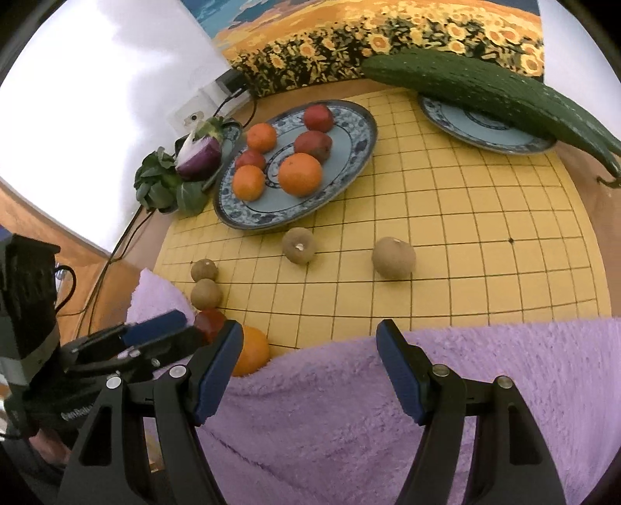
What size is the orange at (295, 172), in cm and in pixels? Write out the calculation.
Actual span ~ 3.4 cm
Opposite edges: (279, 167), (321, 181)
Apparent span = sqrt((321 - 279)**2 + (181 - 167)**2) = 44 px
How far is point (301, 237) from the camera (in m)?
0.16
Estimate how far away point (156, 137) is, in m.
0.35
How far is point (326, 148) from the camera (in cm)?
18.5
